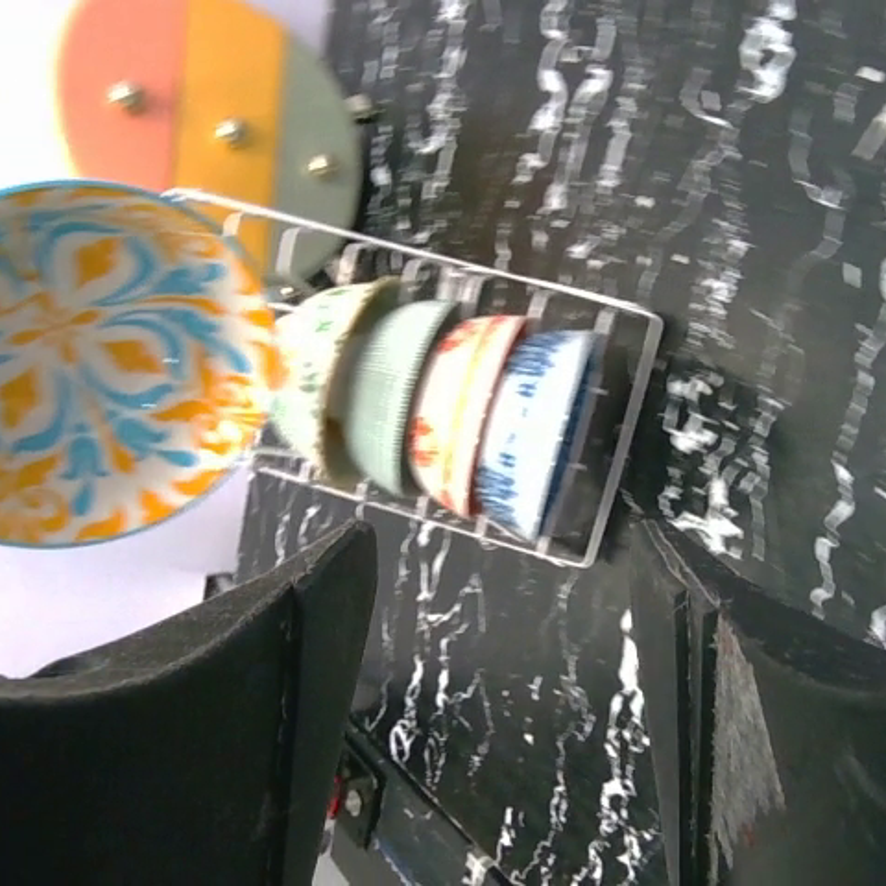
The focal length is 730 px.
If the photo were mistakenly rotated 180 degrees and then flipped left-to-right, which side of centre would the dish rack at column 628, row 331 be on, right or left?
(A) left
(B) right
(B) right
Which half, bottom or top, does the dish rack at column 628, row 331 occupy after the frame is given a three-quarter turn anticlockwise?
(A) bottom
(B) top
(A) bottom
